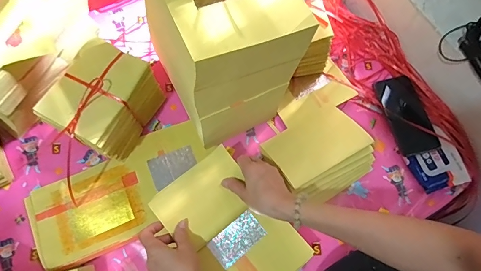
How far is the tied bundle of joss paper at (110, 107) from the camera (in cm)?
61.3
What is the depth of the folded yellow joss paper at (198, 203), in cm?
55.5
